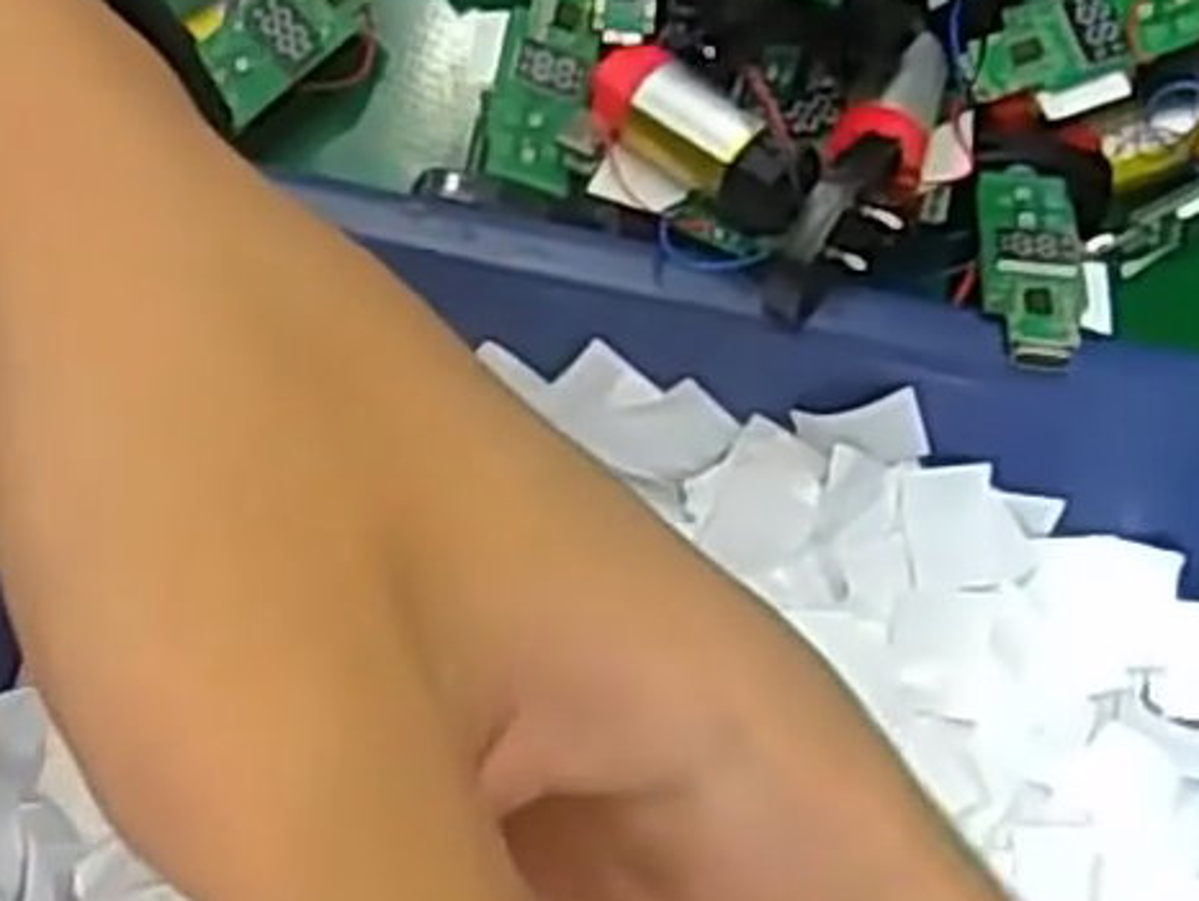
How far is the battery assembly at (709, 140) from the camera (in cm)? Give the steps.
Endpoints: (593, 68), (799, 204)
Actual size: about 3.8 cm
Size in pixels = sqrt((799 - 593)^2 + (204 - 68)^2) = 247 px
Focal length: about 1710 px
Depth = focal length * actual size / size in pixels = 1710 * 3.8 / 247 = 26.3 cm
